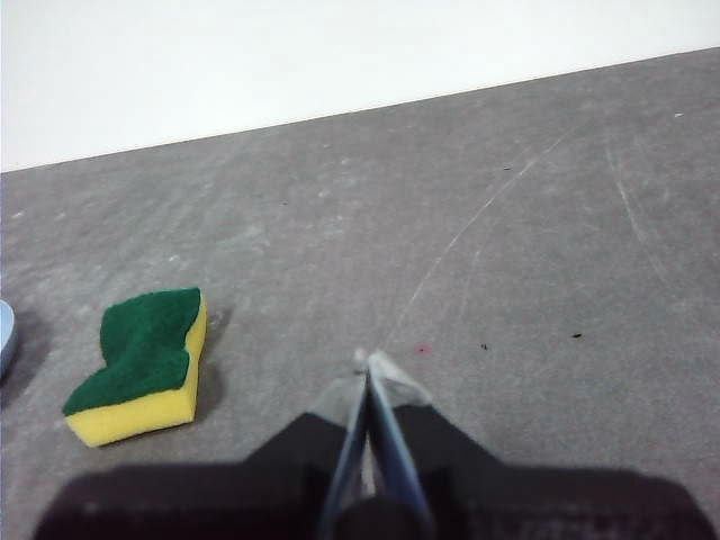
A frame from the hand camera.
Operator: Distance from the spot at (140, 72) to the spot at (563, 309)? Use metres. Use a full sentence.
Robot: Between the spot at (563, 309) and the spot at (140, 72), the distance is 0.691 meters.
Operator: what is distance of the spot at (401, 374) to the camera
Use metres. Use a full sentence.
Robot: Looking through the camera, the spot at (401, 374) is about 0.300 meters away.
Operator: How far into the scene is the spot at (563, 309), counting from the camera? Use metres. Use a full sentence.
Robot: The distance from the camera to the spot at (563, 309) comes out to 0.320 meters.
